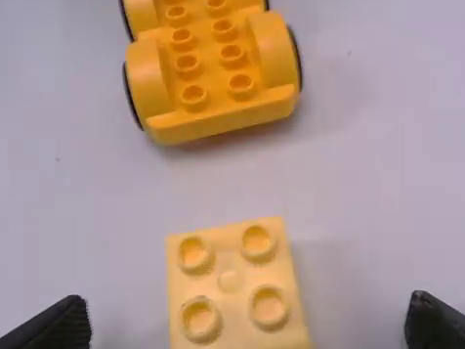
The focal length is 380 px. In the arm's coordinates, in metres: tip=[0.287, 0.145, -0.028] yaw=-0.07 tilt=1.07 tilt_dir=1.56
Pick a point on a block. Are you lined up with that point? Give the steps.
Block: pixel (240, 345)
Spot straight below the gripper: (246, 315)
Error right in the picture ~ 0.001 m
Error up in the picture ~ -0.009 m
Picture right, in the arm's axes = (cos(yaw), sin(yaw)) = (cos(-0.07), sin(-0.07)) = (0.998, -0.070)
Picture up, in the arm's axes = (-sin(yaw), cos(yaw)) = (0.070, 0.998)
Move = error right * picture right + error up * picture up = 0.001 * (0.998, -0.070) + (-0.009) * (0.070, 0.998) = (0.000, -0.009) m
New position = tip + move = (0.287, 0.145) + (0.000, -0.009) = (0.287, 0.136) m
Length of the move = sqrt(0.000**2 + (-0.009)**2) = 0.009 m
Lined up (within 0.02 m)? 0.009 < 0.02, so yes
